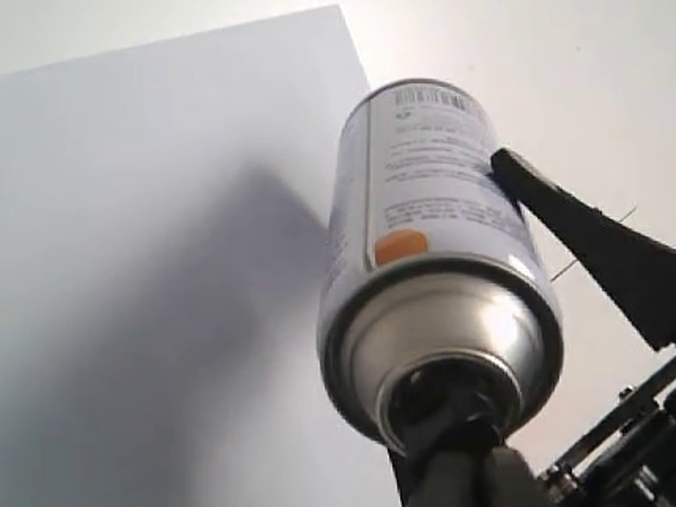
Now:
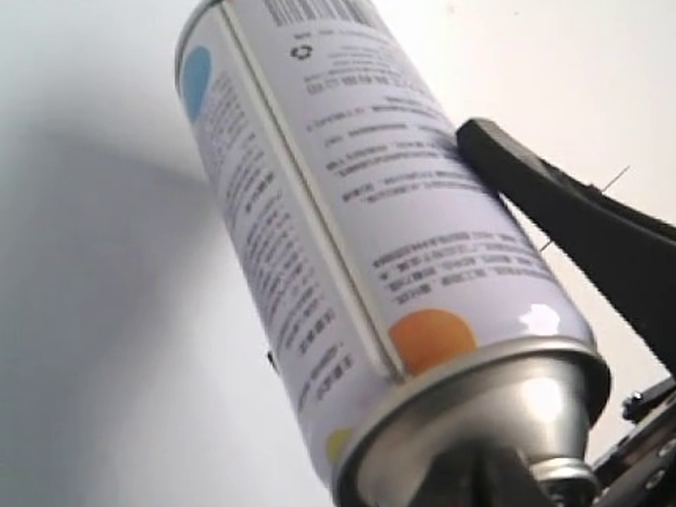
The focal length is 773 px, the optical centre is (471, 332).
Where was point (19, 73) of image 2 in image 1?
[115, 120]
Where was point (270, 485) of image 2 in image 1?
[305, 470]
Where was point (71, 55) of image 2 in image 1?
[156, 106]
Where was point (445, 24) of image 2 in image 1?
[468, 77]
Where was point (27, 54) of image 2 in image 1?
[121, 105]
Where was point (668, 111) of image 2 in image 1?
out of view
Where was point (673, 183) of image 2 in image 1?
out of view
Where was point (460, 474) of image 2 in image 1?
on the gripper
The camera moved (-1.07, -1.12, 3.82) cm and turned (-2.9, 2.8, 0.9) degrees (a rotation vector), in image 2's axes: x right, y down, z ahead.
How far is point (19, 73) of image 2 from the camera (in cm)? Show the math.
Match in image 1: (115, 120)
Lens distortion: small
With the camera's turn undone = (115, 120) rotated by (2.9, -2.8, -0.9) degrees = (58, 78)
Shift in x = 58 − 19 = 39 px
Pixels from centre = 58 − 471 = -413 px
Depth = (focal length × move right − pixels from centre × move ahead) ÷ shift = (773 × (-1.07) − (-413) × 3.82) ÷ 39 = (-827.11 − (-1577.66)) ÷ 39 = 750.55 ÷ 39 = 19.2 cm
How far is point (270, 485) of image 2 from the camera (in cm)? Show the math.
Match in image 1: (305, 470)
Lens distortion: small
With the camera's turn undone = (305, 470) rotated by (2.9, -2.8, -0.9) degrees = (268, 434)
Shift in y = 434 − 485 = -51 px
Pixels from centre = 434 − 332 = 102 px
Depth = (focal length × move down − pixels from centre × move ahead) ÷ shift = (773 × (-1.12) − 102 × 3.82) ÷ (-51) = (-865.76 − 389.64) ÷ (-51) = -1255.4 ÷ (-51) = 24.6 cm
